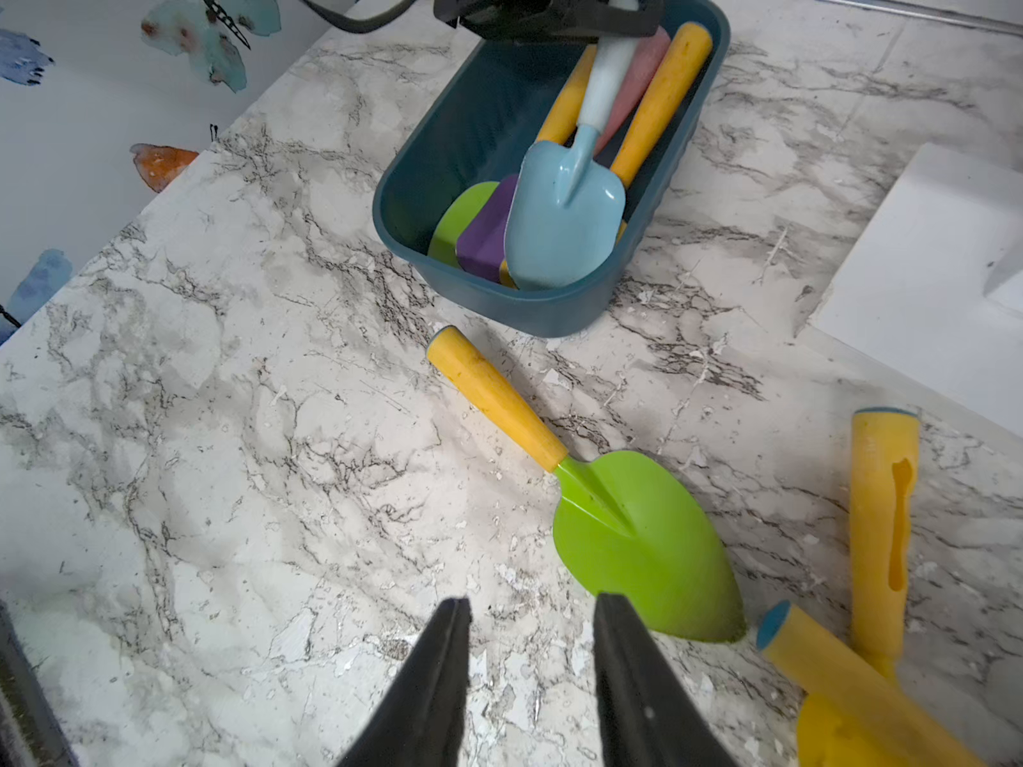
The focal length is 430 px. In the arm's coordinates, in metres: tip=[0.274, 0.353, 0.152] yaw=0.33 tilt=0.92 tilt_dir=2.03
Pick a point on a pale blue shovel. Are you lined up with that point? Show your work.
Pale blue shovel: at (566, 214)
Going straight down, the gripper lands at: (568, 614)
Gap right in the image ≈ 0.011 m
Gap up in the image ≈ 0.204 m
Image right, in the arm's axes = (cos(yaw), sin(yaw)) = (cos(0.33), sin(0.33)) = (0.946, 0.324)
Image up, in the arm's axes = (-sin(yaw), cos(yaw)) = (-0.324, 0.946)
Move = gap right × image right + gap up × image up = 0.011 × (0.946, 0.324) + 0.204 × (-0.324, 0.946) = (-0.056, 0.197) m
Target = tip + move = (0.274, 0.353) + (-0.056, 0.197) = (0.218, 0.550) m
Distance to move = √((-0.056)² + 0.197²) = 0.205 m
Lined up (within 0.02 m)? 0.205 ≥ 0.02, so no
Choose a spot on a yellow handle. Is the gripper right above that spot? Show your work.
Yellow handle: at (455, 355)
Going straight down, the gripper lands at: (568, 614)
Gap right in the image ≈ -0.057 m
Gap up in the image ≈ 0.124 m
Image right, in the arm's axes = (cos(yaw), sin(yaw)) = (cos(0.33), sin(0.33)) = (0.946, 0.324)
Image up, in the arm's axes = (-sin(yaw), cos(yaw)) = (-0.324, 0.946)
Move = gap right × image right + gap up × image up = -0.057 × (0.946, 0.324) + 0.124 × (-0.324, 0.946) = (-0.094, 0.099) m
Target = tip + move = (0.274, 0.353) + (-0.094, 0.099) = (0.180, 0.452) m
Distance to move = √((-0.094)² + 0.099²) = 0.137 m
Lined up (within 0.02 m)? 0.137 ≥ 0.02, so no
